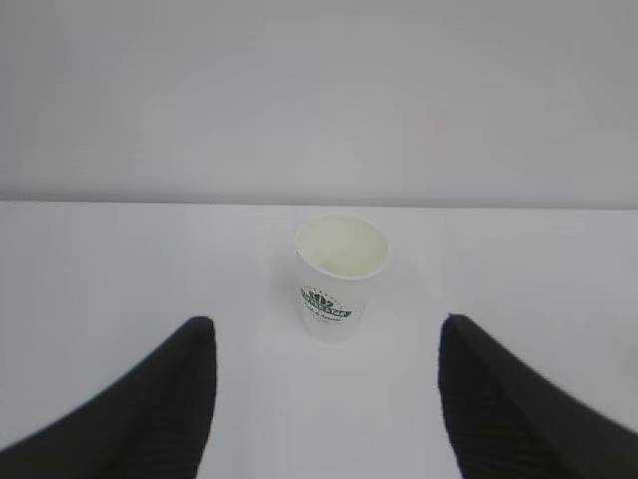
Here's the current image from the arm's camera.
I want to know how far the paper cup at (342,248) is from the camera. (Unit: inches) 19.7 inches
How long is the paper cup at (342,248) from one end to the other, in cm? 12.9 centimetres
